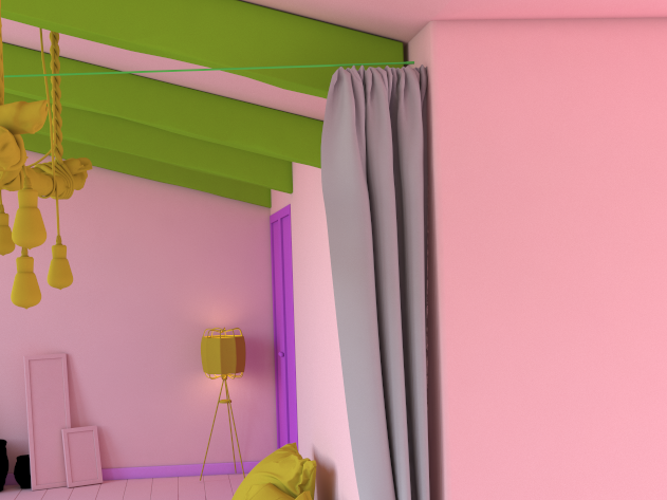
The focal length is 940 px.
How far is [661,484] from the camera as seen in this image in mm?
3601

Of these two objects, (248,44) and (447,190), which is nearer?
(447,190)

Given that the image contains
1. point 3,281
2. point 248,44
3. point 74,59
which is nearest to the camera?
point 248,44

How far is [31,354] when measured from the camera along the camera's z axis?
29.5 ft

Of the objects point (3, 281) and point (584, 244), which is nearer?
point (584, 244)

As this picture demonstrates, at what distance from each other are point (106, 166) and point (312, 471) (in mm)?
4396

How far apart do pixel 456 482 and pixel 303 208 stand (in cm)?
376

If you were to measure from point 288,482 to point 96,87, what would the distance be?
107 inches

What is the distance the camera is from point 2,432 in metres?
8.94

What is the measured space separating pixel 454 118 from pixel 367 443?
1.25 metres

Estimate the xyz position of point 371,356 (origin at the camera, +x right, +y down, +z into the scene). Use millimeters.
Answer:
(140, 398, 3512)

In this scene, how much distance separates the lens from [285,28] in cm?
374

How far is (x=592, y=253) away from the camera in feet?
11.7

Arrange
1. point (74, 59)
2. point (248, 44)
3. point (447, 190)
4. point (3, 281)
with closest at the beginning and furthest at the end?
point (447, 190) < point (248, 44) < point (74, 59) < point (3, 281)

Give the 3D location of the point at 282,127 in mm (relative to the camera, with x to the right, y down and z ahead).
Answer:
(-313, -749, 5748)

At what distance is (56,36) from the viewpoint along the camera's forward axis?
3.87 m

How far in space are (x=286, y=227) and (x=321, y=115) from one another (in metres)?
2.65

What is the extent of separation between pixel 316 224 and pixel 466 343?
9.87ft

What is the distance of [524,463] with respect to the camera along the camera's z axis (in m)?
3.52

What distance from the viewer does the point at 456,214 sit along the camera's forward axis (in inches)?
138

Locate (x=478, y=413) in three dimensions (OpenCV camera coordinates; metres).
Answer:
(0.53, 0.60, 3.49)

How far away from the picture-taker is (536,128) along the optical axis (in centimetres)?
355

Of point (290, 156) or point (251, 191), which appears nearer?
point (290, 156)
